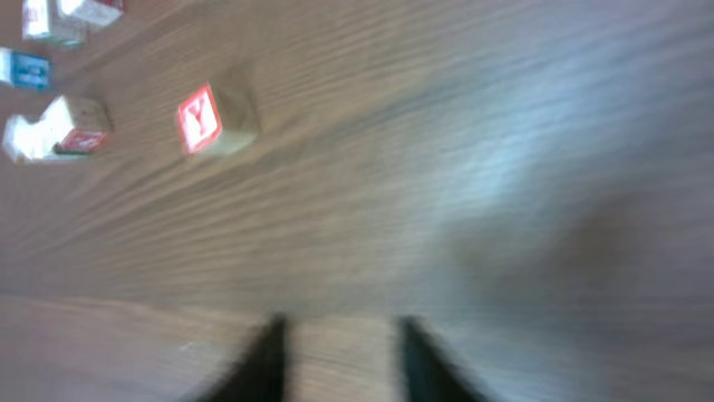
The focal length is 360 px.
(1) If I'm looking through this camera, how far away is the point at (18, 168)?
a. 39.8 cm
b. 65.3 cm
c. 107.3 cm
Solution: a
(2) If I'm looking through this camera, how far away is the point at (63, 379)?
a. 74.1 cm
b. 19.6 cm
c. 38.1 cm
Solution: c
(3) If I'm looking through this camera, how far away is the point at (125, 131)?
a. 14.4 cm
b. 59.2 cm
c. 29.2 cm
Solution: c
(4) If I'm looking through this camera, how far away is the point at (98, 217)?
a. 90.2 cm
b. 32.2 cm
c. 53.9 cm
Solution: b
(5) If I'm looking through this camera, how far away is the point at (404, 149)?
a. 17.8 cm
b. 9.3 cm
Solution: a
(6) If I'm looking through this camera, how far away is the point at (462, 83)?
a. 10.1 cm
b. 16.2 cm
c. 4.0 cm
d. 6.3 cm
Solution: b
